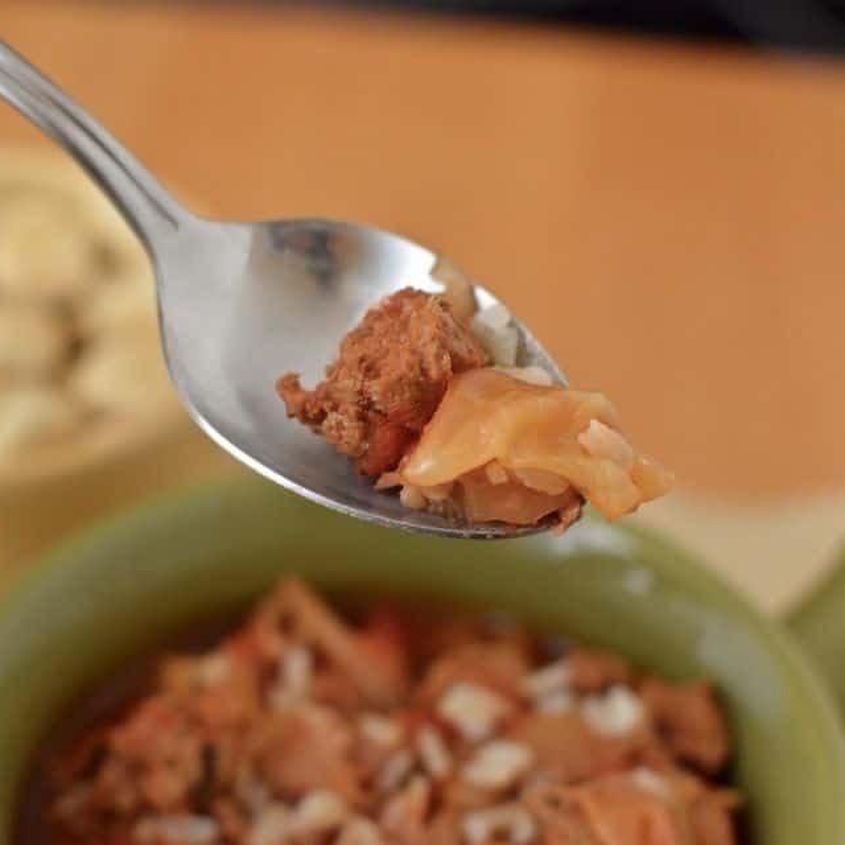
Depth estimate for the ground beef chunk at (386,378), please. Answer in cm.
In camera coordinates, the ground beef chunk at (386,378) has a depth of 28.5 centimetres.
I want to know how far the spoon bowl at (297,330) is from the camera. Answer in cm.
The camera is separated from the spoon bowl at (297,330) by 30.9 centimetres.
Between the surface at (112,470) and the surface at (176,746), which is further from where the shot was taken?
Seen from the camera, of the surface at (176,746) and the surface at (112,470) the further one is the surface at (112,470).
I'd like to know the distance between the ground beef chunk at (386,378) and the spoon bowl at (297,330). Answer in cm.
The vector from the ground beef chunk at (386,378) to the spoon bowl at (297,330) has a length of 2.7 centimetres.
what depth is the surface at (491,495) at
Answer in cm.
The scene depth at the surface at (491,495) is 28.8 centimetres.
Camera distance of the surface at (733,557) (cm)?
The camera sees the surface at (733,557) at a depth of 41.1 centimetres.
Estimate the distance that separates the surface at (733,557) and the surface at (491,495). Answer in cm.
The real-world distance between the surface at (733,557) and the surface at (491,495) is approximately 13.2 centimetres.
